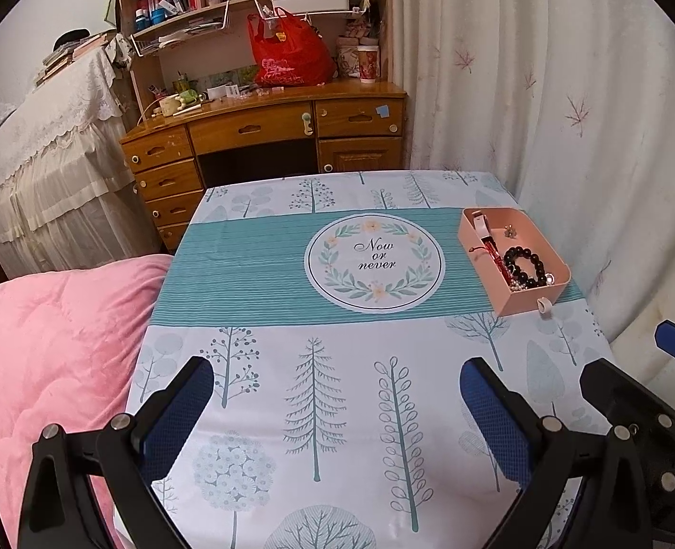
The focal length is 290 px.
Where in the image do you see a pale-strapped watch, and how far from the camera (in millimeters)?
(481, 223), 376 millimeters

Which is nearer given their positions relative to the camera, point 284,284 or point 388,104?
point 284,284

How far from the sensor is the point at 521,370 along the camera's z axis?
28.2cm

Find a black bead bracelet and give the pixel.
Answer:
[524,263]

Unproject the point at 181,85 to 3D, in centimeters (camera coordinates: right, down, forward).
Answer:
(-79.1, -96.9, 110.8)

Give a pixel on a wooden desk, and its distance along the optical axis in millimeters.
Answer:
[264,135], 989 millimeters

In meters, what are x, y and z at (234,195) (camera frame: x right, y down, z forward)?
(-0.213, -0.164, 0.564)

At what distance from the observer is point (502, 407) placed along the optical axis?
0.242 feet

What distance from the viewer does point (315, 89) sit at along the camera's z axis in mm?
978

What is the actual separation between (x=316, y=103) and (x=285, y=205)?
630 millimetres

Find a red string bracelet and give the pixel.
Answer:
[492, 251]

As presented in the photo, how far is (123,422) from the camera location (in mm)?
61

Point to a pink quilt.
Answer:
(49, 359)

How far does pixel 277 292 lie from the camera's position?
38.3 centimetres

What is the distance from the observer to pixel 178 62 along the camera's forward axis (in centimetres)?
107.2

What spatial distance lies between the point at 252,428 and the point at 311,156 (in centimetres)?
111.0

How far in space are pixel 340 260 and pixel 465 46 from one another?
2.156 feet

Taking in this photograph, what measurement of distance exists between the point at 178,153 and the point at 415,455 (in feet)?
4.020

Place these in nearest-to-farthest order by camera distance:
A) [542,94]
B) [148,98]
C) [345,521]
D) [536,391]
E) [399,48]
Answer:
[345,521]
[536,391]
[542,94]
[399,48]
[148,98]

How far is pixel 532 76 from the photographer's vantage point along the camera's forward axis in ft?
1.274

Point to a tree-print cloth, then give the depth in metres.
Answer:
(316, 410), 0.273 metres

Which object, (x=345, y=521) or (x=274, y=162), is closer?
(x=345, y=521)

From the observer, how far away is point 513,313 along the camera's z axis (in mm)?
335
